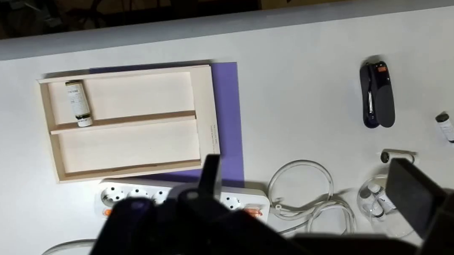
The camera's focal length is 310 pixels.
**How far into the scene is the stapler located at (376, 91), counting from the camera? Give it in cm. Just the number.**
58.0

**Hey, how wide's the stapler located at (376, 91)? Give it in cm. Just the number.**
5.7

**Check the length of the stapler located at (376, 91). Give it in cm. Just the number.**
11.5

